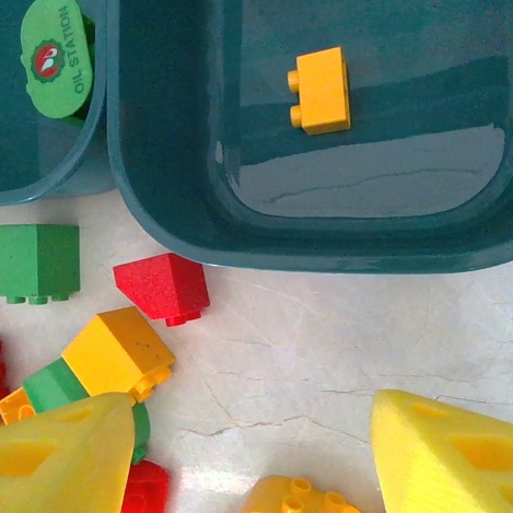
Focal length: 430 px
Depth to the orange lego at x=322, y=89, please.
182 mm
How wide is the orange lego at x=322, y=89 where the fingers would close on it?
22 mm
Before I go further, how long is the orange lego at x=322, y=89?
34 mm
